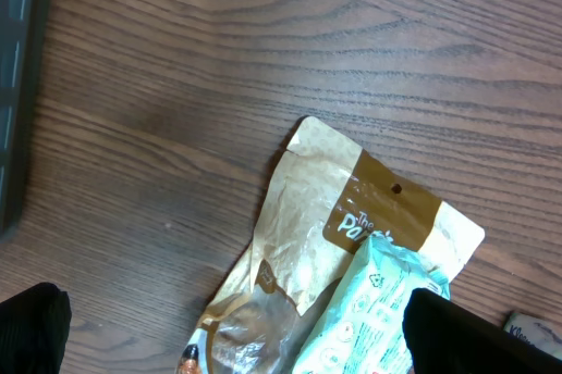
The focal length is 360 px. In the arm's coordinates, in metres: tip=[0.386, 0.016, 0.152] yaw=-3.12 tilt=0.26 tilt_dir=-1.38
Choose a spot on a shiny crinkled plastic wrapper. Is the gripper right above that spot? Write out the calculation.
Shiny crinkled plastic wrapper: pixel (338, 198)
Where the gripper would land: (240, 183)
Offset right in the image: about 0.061 m
Offset up in the image: about -0.002 m
Image right, in the arm's axes = (cos(yaw), sin(yaw)) = (cos(-3.12), sin(-3.12)) = (-1.000, -0.022)
Image up, in the arm's axes = (-sin(yaw), cos(yaw)) = (0.022, -1.000)
Move = offset right * image right + offset up * image up = 0.061 * (-1.000, -0.022) + (-0.002) * (0.022, -1.000) = (-0.061, 0.001) m
New position = tip + move = (0.386, 0.016) + (-0.061, 0.001) = (0.325, 0.017) m
Distance to move = sqrt((-0.061)^2 + 0.001^2) = 0.061 m
Lined up (within 0.02 m)? 0.061 >= 0.02, so no
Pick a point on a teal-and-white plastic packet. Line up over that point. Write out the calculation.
Teal-and-white plastic packet: pixel (355, 341)
Where the gripper would land: (240, 183)
Offset right in the image: about 0.072 m
Offset up in the image: about -0.087 m
Image right, in the arm's axes = (cos(yaw), sin(yaw)) = (cos(-3.12), sin(-3.12)) = (-1.000, -0.022)
Image up, in the arm's axes = (-sin(yaw), cos(yaw)) = (0.022, -1.000)
Move = offset right * image right + offset up * image up = 0.072 * (-1.000, -0.022) + (-0.087) * (0.022, -1.000) = (-0.074, 0.085) m
New position = tip + move = (0.386, 0.016) + (-0.074, 0.085) = (0.312, 0.101) m
Distance to move = sqrt((-0.074)^2 + 0.085^2) = 0.113 m
Lined up to begin with (within 0.02 m)? 0.113 >= 0.02, so no
